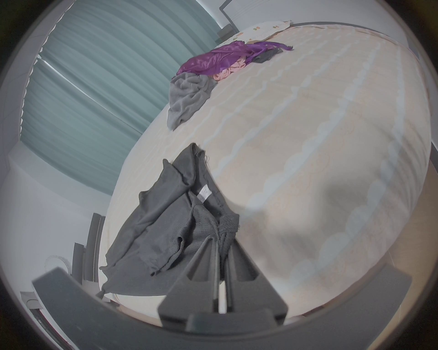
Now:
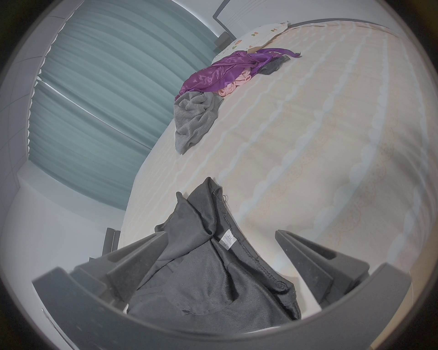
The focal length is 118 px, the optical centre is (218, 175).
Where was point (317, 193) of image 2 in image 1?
[288, 144]
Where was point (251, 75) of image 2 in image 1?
[245, 63]
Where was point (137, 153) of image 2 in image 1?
[129, 138]
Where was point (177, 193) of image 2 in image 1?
[164, 160]
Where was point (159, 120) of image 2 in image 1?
[154, 105]
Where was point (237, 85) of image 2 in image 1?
[231, 71]
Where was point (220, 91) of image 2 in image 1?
[215, 76]
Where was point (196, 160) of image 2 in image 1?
[185, 133]
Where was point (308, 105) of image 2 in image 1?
[289, 83]
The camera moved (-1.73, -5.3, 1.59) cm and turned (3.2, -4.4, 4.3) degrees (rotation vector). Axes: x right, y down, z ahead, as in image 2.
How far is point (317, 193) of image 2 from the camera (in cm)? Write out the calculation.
Match in image 1: (288, 144)
Lens distortion: too large to triangulate
Estimated depth ≈ 9.9 cm
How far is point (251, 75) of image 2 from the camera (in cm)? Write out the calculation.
Match in image 1: (245, 63)
Lens distortion: too large to triangulate
Estimated depth ≈ 31.6 cm
